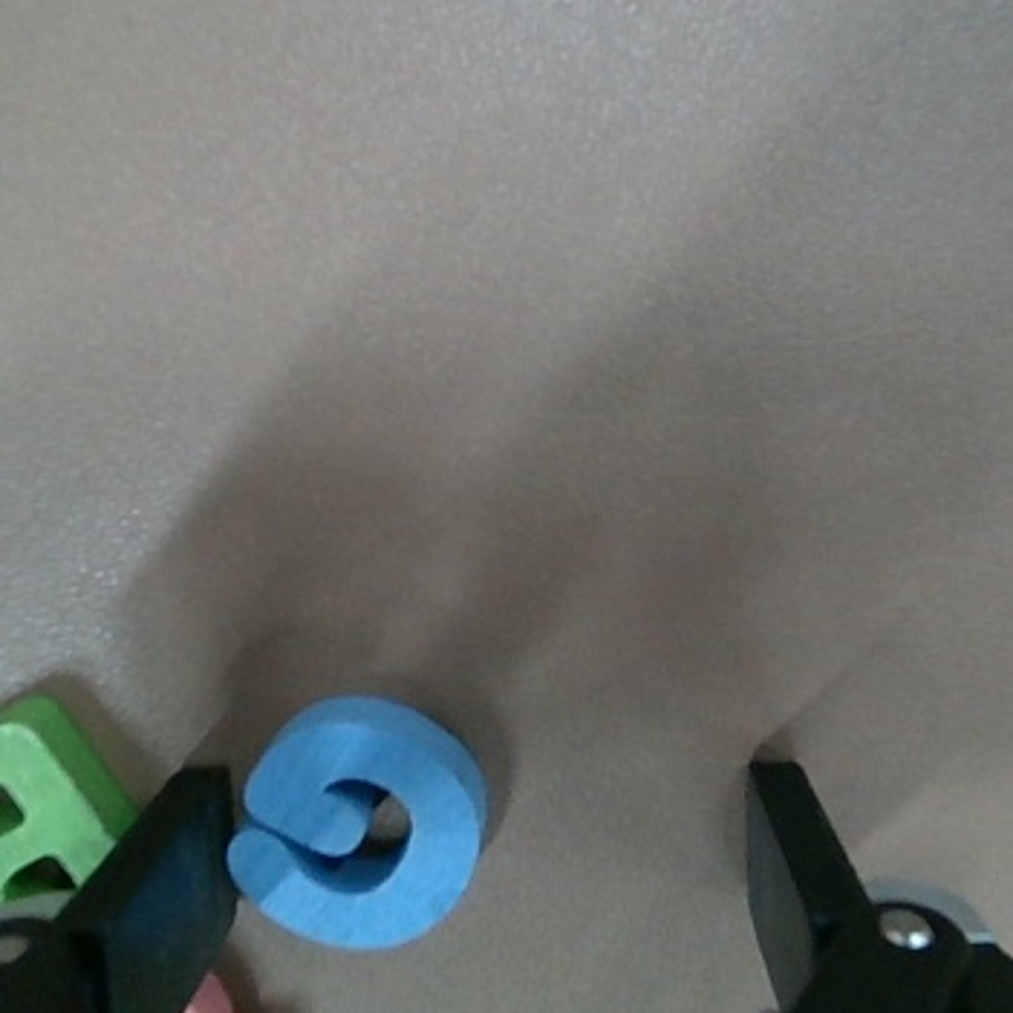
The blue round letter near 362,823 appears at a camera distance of 0.14 m.
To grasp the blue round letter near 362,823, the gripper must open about 0.03 m.
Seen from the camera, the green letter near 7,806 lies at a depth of 0.15 m.
